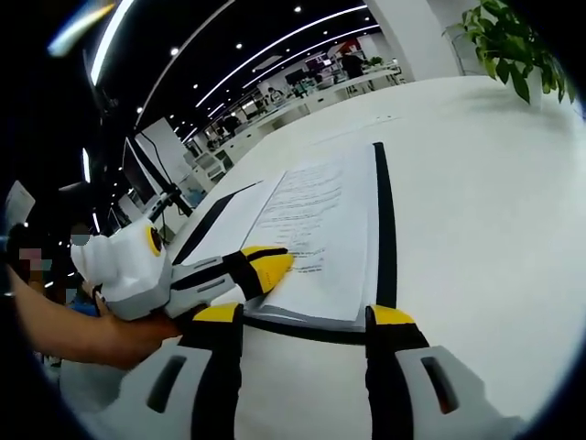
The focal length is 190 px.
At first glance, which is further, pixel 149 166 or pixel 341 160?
pixel 149 166

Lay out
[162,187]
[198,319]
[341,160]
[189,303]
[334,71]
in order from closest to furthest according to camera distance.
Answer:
[198,319] → [189,303] → [341,160] → [162,187] → [334,71]

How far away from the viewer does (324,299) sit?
0.462 feet

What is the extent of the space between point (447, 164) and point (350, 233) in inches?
6.45

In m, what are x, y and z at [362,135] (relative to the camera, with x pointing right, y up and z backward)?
(0.135, 0.196, -0.374)

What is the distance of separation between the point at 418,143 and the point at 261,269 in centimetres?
29.5

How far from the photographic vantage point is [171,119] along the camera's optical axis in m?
4.03

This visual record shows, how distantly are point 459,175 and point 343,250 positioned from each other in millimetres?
167

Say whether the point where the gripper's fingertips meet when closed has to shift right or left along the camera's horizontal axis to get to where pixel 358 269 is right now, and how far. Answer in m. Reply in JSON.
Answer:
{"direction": "right", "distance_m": 0.042}

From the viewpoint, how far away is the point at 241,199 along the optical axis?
435mm

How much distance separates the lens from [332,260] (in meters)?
0.17

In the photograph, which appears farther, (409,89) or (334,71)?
(334,71)

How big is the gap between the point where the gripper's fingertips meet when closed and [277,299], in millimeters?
46

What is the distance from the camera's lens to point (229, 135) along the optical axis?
4.41 metres

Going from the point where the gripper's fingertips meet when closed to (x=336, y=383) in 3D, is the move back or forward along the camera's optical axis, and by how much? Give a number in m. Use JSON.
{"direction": "back", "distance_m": 0.028}

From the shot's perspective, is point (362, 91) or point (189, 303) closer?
point (189, 303)

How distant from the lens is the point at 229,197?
51.2 centimetres

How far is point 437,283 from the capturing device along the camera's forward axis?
112 millimetres

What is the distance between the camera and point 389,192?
0.676ft

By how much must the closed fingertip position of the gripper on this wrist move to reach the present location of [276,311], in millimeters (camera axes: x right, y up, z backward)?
(-24, -13, -30)

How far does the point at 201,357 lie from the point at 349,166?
29.0cm

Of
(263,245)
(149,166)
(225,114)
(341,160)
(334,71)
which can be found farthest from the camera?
(225,114)

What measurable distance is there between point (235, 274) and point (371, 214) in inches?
5.60

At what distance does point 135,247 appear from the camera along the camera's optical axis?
104mm

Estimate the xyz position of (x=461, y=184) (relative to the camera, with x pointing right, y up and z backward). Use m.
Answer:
(0.177, 0.044, -0.154)

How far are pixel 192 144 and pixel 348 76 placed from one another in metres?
4.79

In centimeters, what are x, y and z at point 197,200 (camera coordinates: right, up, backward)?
(-215.5, 52.1, -362.6)
